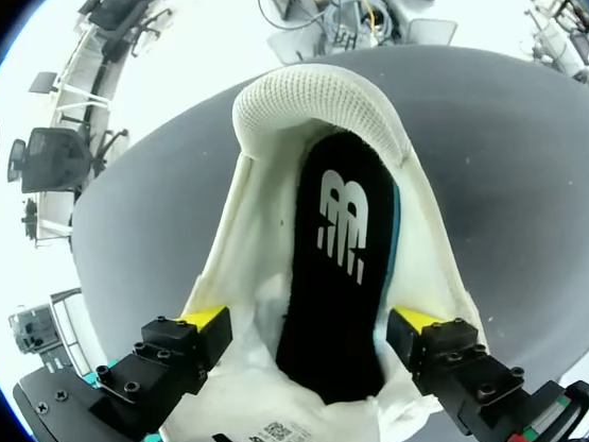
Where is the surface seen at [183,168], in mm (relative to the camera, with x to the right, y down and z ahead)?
(-117, -55, 210)

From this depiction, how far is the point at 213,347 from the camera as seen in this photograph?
0.086 m

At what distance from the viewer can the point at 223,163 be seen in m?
0.193

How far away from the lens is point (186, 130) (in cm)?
21.0

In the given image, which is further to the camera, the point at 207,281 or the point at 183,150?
the point at 183,150

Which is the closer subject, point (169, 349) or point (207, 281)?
point (169, 349)

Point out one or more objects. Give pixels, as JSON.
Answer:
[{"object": "tongue", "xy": [274, 432]}]

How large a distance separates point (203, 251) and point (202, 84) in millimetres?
1380

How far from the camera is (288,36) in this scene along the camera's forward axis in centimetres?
62.7

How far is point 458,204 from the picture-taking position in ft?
0.436

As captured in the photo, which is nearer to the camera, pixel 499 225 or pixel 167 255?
pixel 499 225

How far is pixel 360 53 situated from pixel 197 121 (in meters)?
0.172

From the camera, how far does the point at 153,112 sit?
128.9 cm

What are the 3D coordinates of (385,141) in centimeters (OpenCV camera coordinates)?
(3.7, -3.3, 8.2)

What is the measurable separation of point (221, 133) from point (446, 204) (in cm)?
20.2

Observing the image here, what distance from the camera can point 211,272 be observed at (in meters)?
0.101

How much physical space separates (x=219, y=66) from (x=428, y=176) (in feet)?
4.763

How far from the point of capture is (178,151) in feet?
0.699
